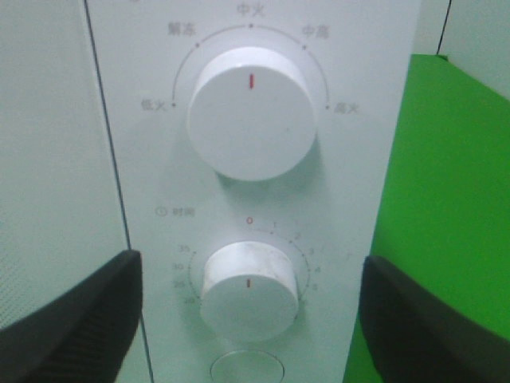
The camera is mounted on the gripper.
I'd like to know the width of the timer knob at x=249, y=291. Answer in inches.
Something like 1.4 in.

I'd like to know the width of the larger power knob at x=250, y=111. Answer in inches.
Something like 1.3 in.

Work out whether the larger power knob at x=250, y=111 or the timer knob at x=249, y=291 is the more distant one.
The timer knob is the more distant one.

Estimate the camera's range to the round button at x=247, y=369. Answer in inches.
Its depth is about 7.5 in.

